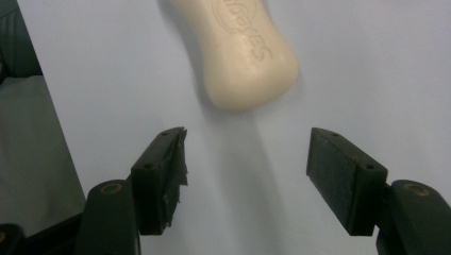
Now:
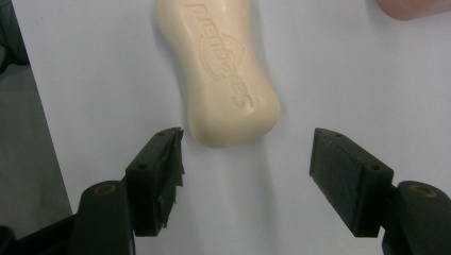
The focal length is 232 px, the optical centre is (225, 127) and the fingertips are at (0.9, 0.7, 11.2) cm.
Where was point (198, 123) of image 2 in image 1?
[217, 82]
